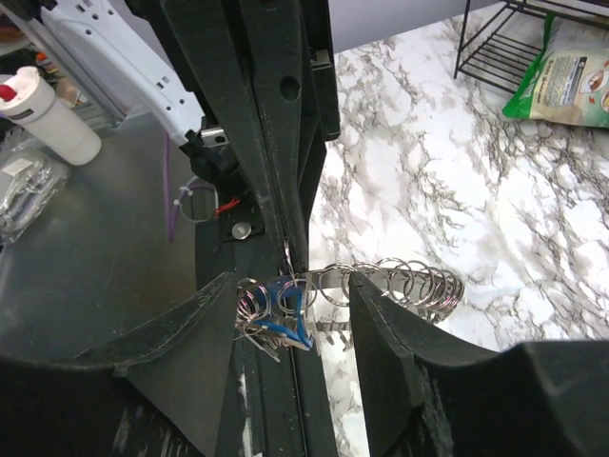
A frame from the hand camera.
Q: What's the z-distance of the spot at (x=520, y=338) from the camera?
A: Approximately 0.416 metres.
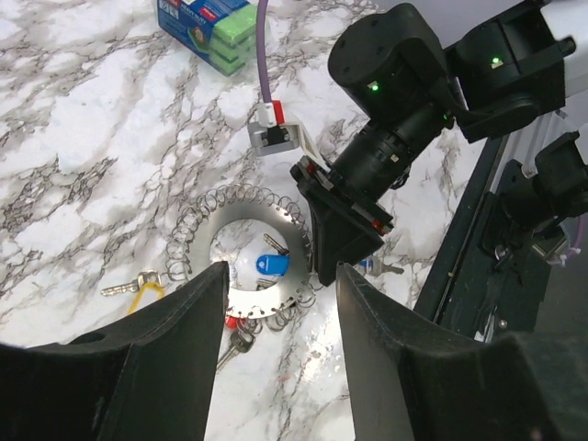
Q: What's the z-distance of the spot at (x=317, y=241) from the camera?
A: Approximately 0.367 metres.
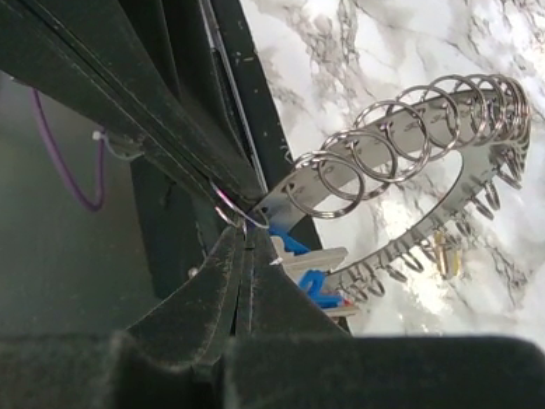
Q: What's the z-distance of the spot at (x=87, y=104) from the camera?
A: Approximately 0.140 metres.
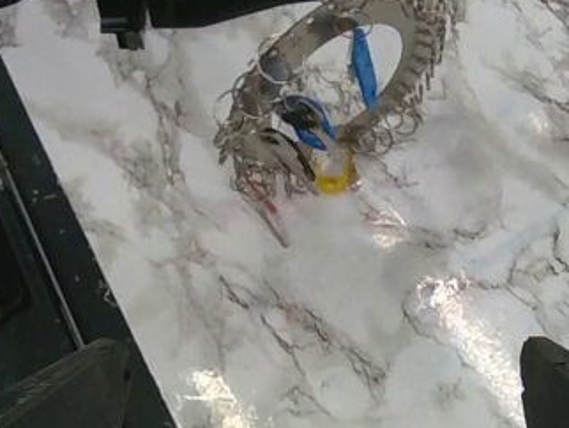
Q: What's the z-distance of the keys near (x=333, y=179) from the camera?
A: Approximately 0.439 metres.
